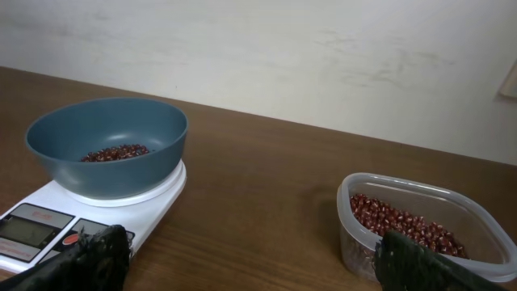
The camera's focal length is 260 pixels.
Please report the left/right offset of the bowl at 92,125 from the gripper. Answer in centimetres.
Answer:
About 22.8 centimetres left, I think.
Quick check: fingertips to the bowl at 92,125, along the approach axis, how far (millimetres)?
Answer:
264 millimetres ahead.
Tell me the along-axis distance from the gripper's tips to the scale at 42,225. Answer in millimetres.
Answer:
The scale at 42,225 is 140 millimetres ahead.
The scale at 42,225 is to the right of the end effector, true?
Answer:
No
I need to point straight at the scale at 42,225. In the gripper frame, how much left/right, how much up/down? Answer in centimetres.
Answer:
It's 22.6 centimetres left and 11.9 centimetres down.
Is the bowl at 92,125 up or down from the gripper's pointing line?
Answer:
It's down.
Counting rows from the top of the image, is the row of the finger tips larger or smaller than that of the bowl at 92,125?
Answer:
The row number is larger for the finger tips.
